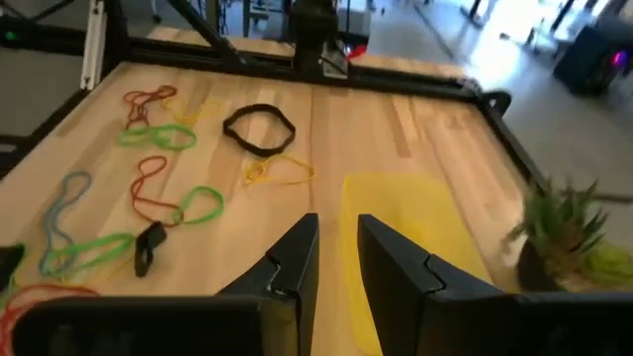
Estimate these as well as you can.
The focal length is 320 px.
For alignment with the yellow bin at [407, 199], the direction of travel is right.
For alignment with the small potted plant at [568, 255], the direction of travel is right.
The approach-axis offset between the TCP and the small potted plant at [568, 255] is 16.5 centimetres.
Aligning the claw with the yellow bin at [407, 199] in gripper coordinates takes 10.5 centimetres right and 11.3 centimetres down.
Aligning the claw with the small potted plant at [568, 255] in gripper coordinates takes 23.3 centimetres right and 12.4 centimetres down.
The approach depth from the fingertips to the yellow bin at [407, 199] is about 27.2 centimetres.
